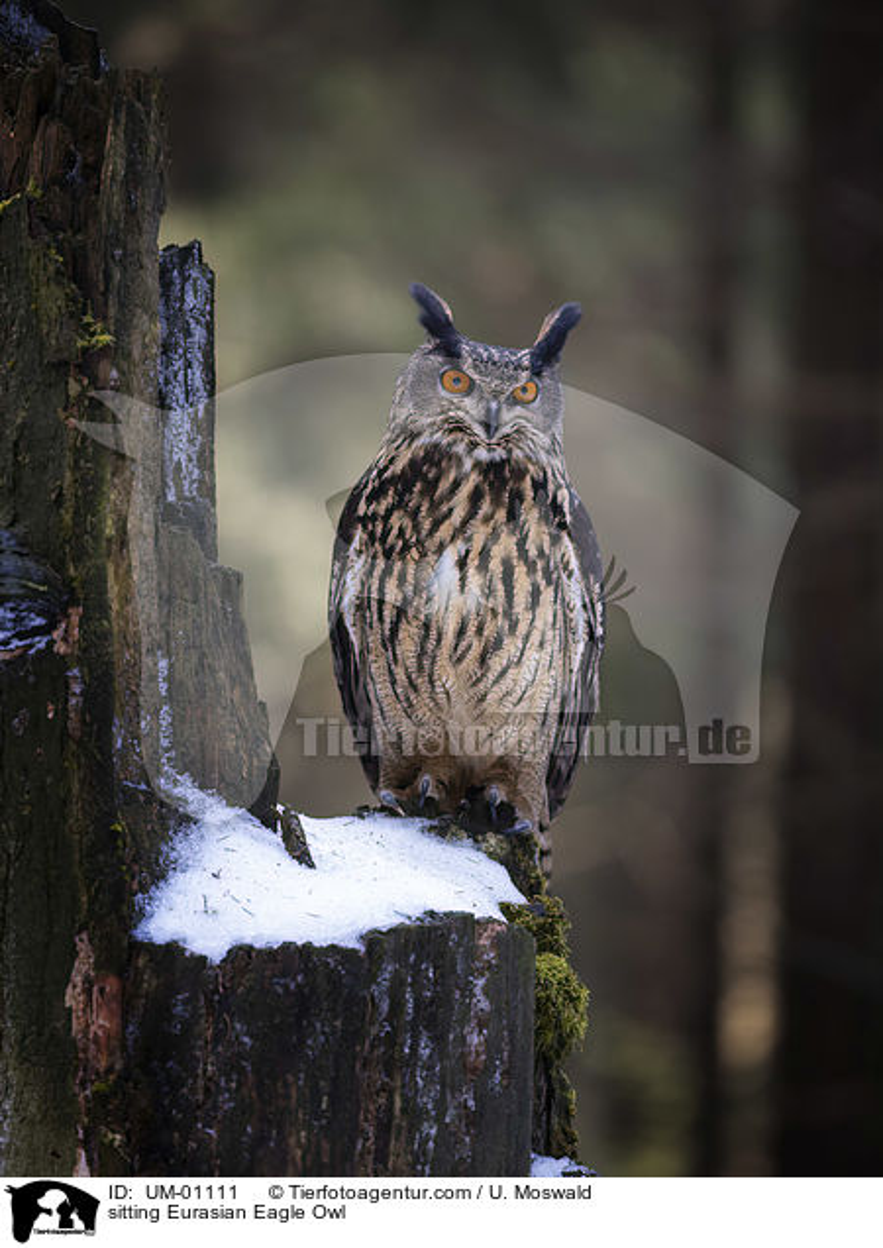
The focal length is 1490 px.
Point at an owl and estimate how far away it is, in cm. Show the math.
Pixel: (471, 587)
Opposite edges: (448, 309), (467, 823)
Size in pixels = √((467 - 448)² + (823 - 309)²) = 514 px
Actual size ≈ 54.0 cm
Distance from the camera = focal length × actual size / size in pixels = 1490 × 54.0 / 514 = 156.5 cm
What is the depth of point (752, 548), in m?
2.06
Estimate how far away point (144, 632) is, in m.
1.17
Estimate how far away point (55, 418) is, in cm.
114.3
